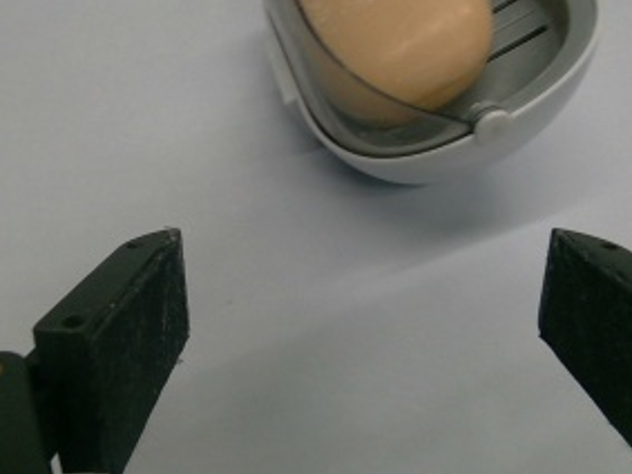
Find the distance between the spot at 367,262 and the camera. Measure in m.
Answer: 0.153 m from the camera.
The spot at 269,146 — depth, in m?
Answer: It's 0.178 m away.
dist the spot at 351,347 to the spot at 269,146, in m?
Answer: Around 0.081 m.
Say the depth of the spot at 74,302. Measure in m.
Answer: Its depth is about 0.070 m.
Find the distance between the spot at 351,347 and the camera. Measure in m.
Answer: Its depth is about 0.138 m.
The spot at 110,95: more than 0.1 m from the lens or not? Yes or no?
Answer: yes
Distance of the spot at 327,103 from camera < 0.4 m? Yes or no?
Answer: yes
